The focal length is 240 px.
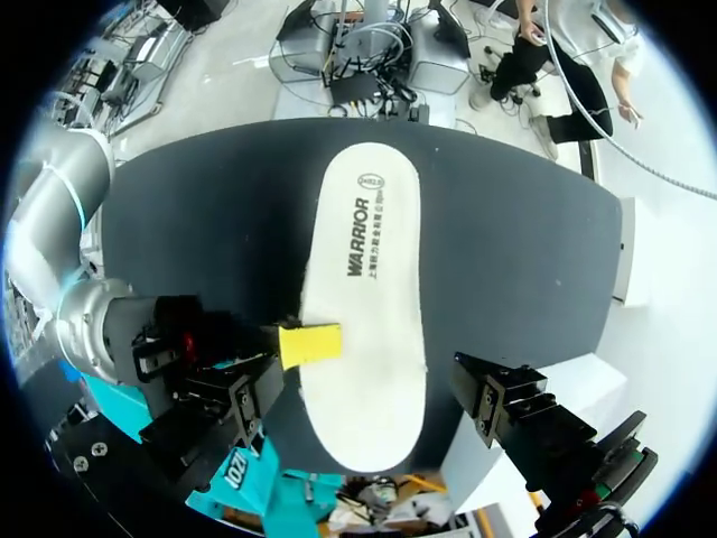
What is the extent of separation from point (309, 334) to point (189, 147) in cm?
35.5

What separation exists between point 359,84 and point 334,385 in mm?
1079

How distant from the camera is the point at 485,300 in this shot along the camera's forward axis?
311mm

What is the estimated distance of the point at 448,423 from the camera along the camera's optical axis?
14.38 inches

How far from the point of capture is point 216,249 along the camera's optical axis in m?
0.284

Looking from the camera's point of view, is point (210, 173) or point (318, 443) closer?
point (210, 173)

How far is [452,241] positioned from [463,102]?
1142 millimetres

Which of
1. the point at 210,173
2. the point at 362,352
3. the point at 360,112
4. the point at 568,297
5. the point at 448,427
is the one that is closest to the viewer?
the point at 362,352

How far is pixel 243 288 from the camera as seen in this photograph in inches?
11.71

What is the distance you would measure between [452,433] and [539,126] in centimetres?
157.9

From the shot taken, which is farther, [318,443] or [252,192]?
[318,443]

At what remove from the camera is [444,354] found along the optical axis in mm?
328

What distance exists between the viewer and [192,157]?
0.253m

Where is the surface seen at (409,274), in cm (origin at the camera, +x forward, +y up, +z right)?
(14.6, 0.1, 2.7)

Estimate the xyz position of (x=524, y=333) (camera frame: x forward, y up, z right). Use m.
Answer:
(0.327, -0.097, 0.270)

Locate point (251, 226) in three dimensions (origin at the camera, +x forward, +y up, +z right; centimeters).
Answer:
(28.0, 6.4, -14.9)

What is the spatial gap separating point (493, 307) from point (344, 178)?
28.7cm

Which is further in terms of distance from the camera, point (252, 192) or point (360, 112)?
point (360, 112)

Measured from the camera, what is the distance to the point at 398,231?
0.146m

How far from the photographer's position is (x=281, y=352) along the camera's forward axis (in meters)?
0.117

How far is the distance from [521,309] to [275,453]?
54.7cm

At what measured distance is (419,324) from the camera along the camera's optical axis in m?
0.145

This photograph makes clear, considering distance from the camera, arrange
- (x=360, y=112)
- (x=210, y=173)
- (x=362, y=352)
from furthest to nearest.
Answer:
(x=360, y=112), (x=210, y=173), (x=362, y=352)
